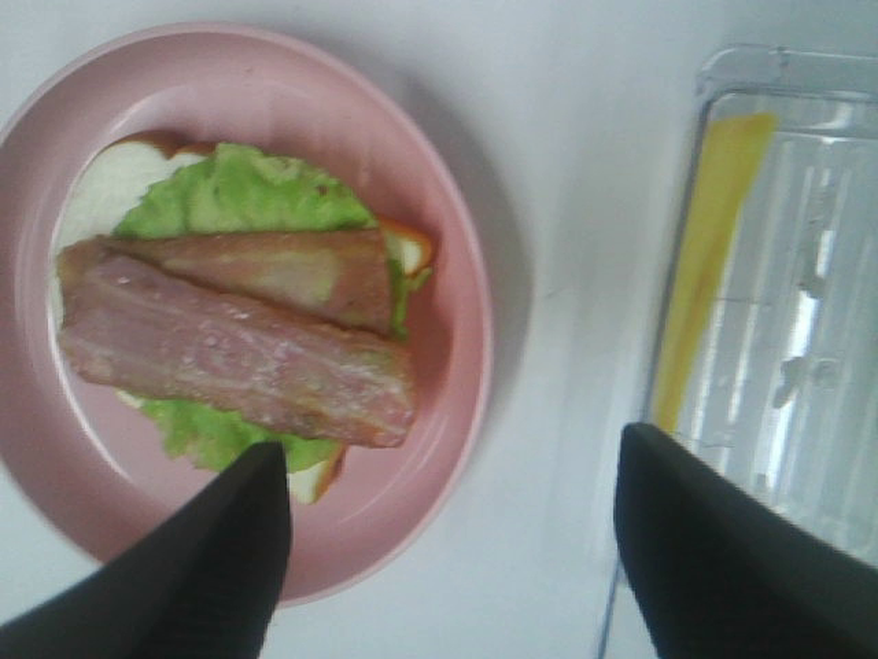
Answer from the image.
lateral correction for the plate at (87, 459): left
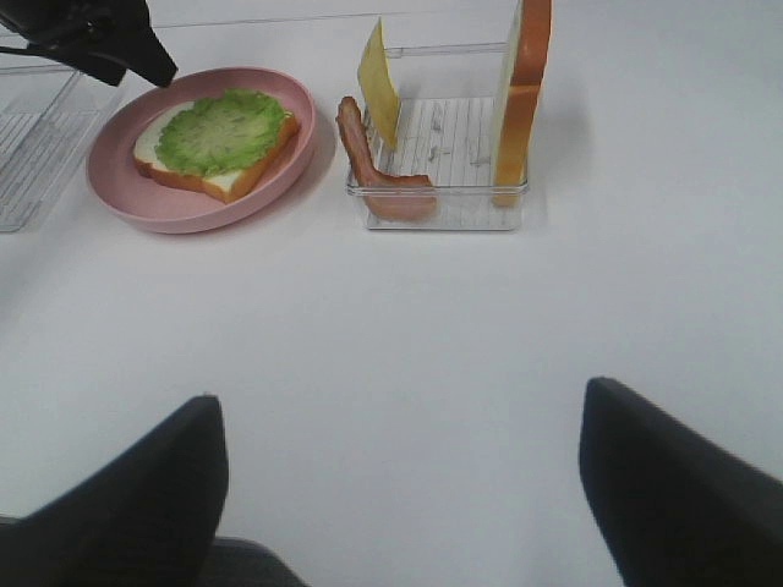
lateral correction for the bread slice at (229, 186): left
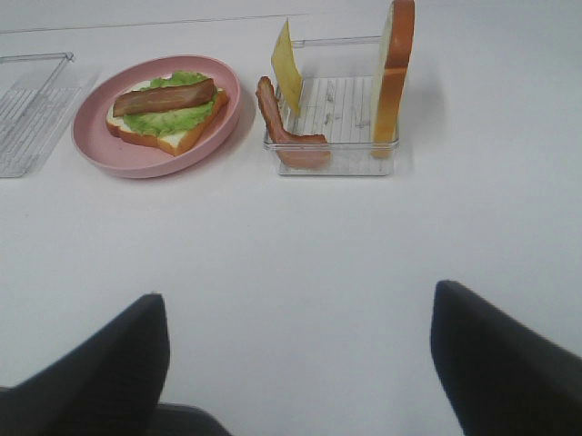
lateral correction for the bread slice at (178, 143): left
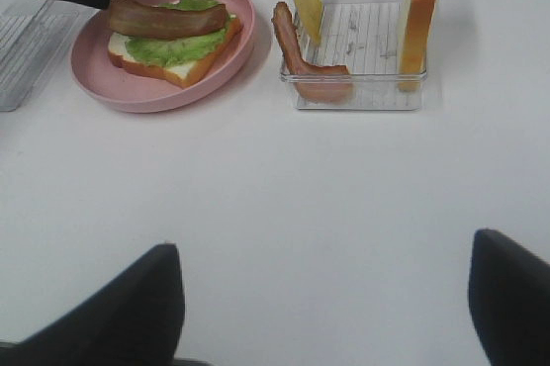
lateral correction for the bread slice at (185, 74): left
